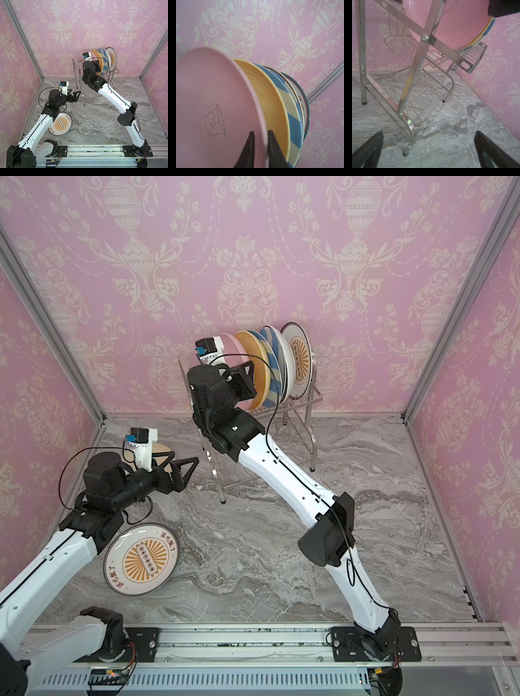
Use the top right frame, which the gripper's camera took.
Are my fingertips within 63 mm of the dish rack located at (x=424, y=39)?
No.

